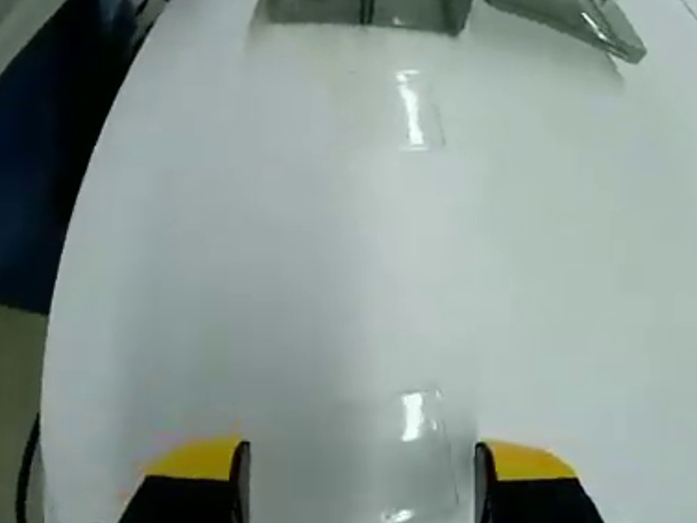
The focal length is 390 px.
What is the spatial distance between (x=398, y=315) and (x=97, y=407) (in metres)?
0.124

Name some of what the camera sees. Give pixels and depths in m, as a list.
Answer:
- single divider (402, 468): 0.120 m

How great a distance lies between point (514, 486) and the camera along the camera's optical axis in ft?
0.249

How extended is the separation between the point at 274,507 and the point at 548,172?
182 millimetres

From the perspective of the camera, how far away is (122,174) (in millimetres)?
156

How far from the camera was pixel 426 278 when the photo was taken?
0.144 meters

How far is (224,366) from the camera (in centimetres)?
13.0

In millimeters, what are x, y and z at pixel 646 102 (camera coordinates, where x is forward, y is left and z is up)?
(192, -203, 110)

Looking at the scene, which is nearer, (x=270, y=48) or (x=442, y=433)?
(x=442, y=433)

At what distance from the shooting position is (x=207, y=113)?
0.551 feet

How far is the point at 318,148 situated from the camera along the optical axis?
0.532 feet

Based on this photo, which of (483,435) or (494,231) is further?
(494,231)

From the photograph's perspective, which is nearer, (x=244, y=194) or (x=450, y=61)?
(x=244, y=194)

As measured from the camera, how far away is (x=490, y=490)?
7.6 centimetres

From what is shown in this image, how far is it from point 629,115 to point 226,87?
23.6 cm

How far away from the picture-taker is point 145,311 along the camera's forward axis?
0.135 meters

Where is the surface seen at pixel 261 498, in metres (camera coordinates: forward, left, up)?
(0.115, 0.030, -0.082)

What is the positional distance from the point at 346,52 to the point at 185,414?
0.185 m
